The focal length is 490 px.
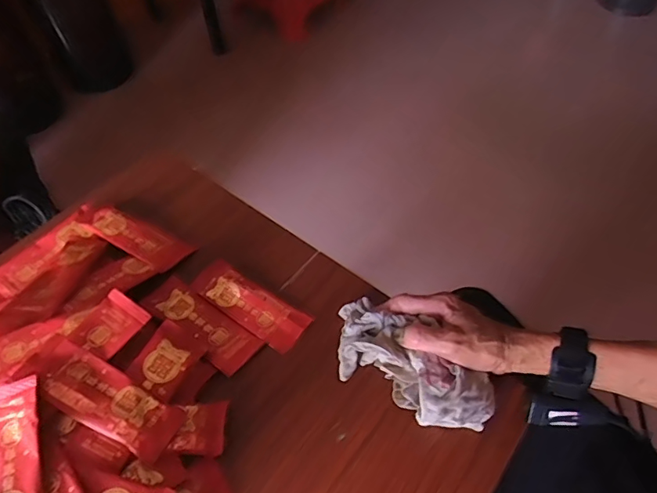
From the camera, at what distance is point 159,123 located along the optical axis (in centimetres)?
184.3

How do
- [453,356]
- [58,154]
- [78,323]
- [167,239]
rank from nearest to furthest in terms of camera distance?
[453,356] < [78,323] < [167,239] < [58,154]

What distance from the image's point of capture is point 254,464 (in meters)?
0.445

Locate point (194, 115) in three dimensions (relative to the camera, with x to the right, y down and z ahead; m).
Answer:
(-0.508, -0.502, 1.917)

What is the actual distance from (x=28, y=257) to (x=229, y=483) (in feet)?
1.121

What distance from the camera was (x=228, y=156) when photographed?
2.090 m

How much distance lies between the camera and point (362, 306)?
0.502 meters

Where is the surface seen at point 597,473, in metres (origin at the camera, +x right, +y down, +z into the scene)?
(0.253, 0.213, 0.436)

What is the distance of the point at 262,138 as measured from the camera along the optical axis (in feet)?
6.774

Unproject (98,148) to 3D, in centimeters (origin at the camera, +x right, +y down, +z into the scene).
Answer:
(-76.9, -33.0, 171.2)

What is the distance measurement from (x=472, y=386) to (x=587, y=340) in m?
0.108

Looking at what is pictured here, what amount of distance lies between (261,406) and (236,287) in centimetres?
13.1

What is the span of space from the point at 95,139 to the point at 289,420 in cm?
153.4

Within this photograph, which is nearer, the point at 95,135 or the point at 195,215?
the point at 195,215

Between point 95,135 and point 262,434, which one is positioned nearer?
point 262,434

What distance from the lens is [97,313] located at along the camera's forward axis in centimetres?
47.4

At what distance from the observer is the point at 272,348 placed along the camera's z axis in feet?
1.645

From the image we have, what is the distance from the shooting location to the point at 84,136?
1.670 m

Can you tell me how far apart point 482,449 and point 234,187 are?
1.926m

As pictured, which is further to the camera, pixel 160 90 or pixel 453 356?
pixel 160 90

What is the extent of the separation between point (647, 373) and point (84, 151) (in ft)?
5.674

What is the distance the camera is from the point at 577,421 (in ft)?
1.399

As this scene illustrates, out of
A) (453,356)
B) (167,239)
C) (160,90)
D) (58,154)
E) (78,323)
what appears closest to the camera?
(453,356)
